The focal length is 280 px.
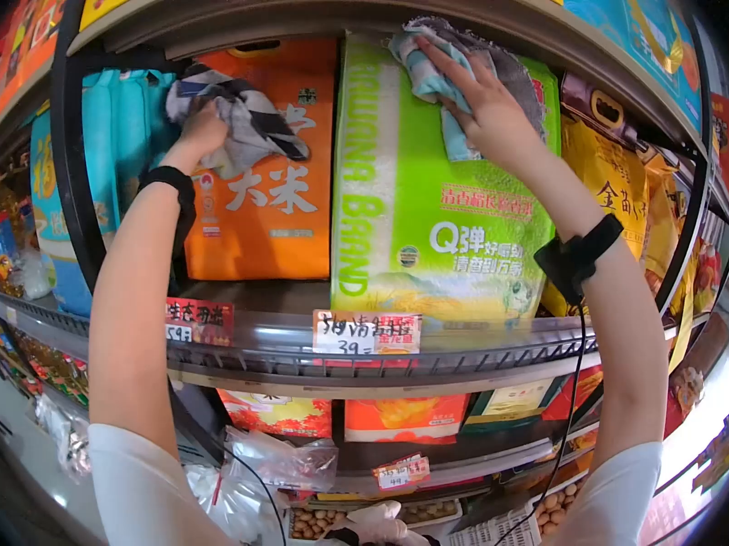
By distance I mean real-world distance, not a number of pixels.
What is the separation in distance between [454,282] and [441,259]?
0.031 m

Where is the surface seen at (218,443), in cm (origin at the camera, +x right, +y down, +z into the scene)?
(-32.7, 39.1, 48.8)

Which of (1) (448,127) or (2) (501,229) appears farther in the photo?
(2) (501,229)

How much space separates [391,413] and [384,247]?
413 millimetres

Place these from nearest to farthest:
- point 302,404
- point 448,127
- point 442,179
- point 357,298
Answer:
point 448,127 < point 442,179 < point 357,298 < point 302,404

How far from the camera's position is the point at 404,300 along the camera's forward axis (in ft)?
1.039

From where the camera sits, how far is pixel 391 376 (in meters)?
0.306

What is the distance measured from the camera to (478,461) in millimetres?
627

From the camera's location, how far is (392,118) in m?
0.257

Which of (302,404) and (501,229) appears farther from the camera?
(302,404)

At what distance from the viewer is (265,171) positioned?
365mm

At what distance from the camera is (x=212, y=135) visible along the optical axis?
0.870 feet

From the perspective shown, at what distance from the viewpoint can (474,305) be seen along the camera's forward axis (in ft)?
1.053

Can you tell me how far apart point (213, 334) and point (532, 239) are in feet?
1.319

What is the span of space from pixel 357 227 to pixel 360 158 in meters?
0.074

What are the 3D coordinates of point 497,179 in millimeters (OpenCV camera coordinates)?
(149, -103, 276)

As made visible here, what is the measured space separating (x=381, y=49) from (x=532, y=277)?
0.323 meters

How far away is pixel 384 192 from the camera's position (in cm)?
28.1

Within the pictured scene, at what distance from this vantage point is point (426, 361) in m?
0.307

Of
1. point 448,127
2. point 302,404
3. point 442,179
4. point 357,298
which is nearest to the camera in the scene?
point 448,127

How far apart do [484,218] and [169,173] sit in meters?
0.329

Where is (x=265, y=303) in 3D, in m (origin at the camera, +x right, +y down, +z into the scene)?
(-0.148, 0.046, 0.401)

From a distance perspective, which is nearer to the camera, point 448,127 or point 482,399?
point 448,127
